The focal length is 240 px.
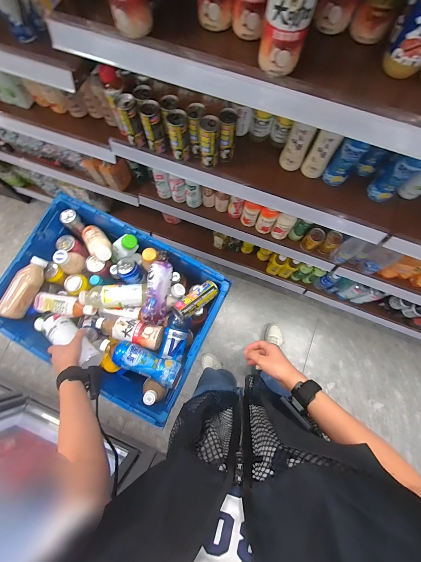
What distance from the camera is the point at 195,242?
53.35 inches

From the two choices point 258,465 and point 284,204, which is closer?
point 258,465

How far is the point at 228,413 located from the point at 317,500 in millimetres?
231

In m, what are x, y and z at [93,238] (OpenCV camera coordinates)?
(-0.346, -0.124, 0.704)

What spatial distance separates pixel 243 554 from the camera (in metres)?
0.183

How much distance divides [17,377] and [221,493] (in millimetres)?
1602

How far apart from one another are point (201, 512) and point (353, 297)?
1143mm

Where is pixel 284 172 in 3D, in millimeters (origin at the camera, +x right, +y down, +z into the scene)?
(231, -338, 745)

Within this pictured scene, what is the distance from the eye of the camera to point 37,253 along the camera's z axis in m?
0.720

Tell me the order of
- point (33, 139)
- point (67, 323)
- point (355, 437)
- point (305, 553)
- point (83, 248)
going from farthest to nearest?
point (33, 139) → point (83, 248) → point (67, 323) → point (355, 437) → point (305, 553)

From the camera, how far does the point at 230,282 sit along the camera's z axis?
66.2cm

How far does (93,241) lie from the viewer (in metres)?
0.700

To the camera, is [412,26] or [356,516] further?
[412,26]

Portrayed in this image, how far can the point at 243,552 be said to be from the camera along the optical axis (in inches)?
7.25

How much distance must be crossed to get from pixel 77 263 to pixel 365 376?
1442 millimetres

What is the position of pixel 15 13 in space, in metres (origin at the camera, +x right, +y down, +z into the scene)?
(-0.423, -0.582, 0.518)

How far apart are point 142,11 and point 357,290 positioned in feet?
3.741

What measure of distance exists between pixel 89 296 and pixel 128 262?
14.2 centimetres

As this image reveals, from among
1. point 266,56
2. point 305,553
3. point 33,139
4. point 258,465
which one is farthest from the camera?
point 33,139

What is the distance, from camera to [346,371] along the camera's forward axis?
126.5 centimetres

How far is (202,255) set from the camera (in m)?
1.436

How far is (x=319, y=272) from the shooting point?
108.4cm

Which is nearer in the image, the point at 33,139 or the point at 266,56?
the point at 266,56
